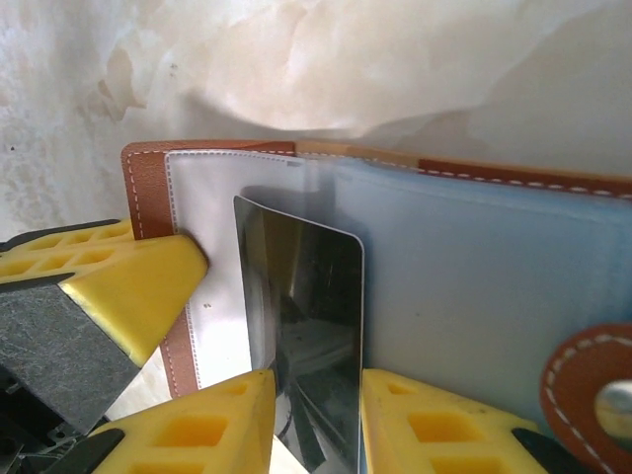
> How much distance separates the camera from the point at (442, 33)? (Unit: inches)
3.0 inches
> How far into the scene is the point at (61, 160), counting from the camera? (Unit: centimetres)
25.6 centimetres
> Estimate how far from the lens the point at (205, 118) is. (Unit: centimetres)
13.5 centimetres
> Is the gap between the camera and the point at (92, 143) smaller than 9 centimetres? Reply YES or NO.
NO
